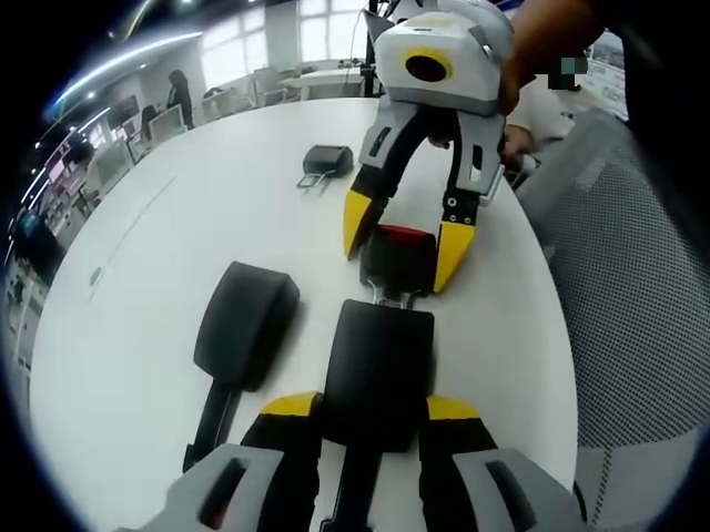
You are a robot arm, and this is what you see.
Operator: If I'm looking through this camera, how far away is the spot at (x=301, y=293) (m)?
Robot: 0.166 m
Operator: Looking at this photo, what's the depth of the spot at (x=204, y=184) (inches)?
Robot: 10.7 in
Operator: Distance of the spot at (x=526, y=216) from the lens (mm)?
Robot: 222 mm
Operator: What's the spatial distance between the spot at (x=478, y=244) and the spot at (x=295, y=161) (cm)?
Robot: 25.7 cm
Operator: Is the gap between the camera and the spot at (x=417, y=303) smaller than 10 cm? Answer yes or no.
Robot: no
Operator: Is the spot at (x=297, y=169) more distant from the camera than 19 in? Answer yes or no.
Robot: no
